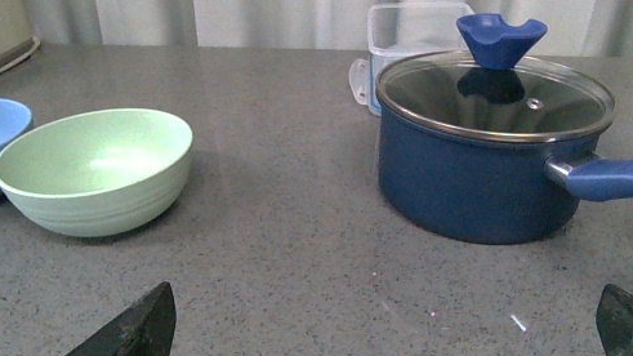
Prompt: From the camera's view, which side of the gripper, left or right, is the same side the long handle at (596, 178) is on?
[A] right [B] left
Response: A

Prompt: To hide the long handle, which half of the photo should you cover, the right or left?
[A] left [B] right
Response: B

